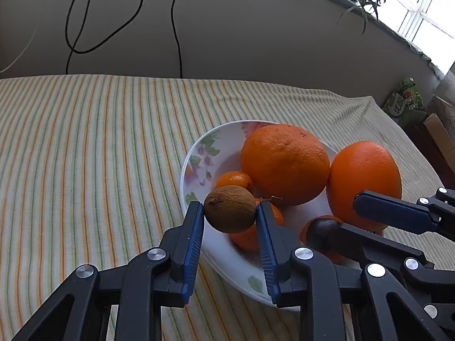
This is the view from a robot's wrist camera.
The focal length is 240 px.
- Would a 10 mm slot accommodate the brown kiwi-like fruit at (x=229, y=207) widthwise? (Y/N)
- N
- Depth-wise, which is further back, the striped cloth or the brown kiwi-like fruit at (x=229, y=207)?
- the striped cloth
